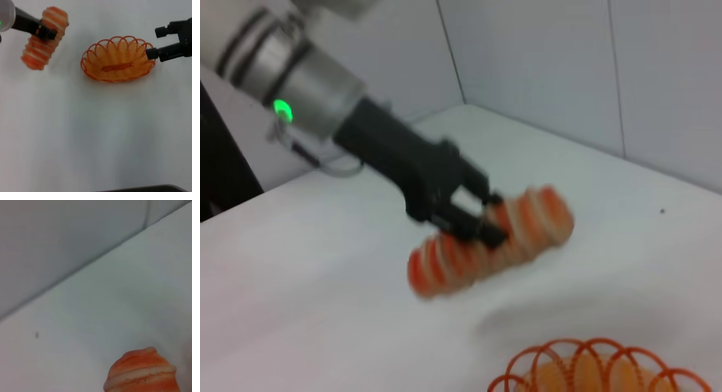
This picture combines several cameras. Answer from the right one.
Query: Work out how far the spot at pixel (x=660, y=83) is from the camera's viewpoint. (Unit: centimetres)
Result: Estimated at 52.7 centimetres.
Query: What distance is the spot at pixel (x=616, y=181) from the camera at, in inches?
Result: Depth: 23.4 inches.
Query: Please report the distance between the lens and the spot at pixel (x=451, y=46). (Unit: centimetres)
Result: Depth: 91.6 centimetres.
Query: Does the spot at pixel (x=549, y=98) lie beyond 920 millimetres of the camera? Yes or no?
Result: No
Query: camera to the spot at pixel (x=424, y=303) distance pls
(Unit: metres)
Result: I'd estimate 0.500 metres.
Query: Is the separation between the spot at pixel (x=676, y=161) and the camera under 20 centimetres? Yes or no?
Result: No
